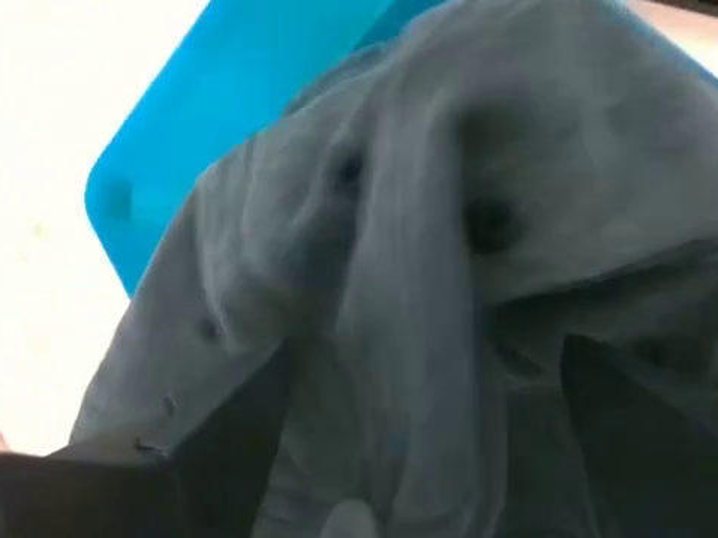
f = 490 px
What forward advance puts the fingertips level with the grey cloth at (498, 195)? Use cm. 0.7cm
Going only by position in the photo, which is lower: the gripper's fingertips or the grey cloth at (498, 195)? the gripper's fingertips
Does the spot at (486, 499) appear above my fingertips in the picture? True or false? false
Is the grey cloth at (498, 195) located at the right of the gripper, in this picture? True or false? true
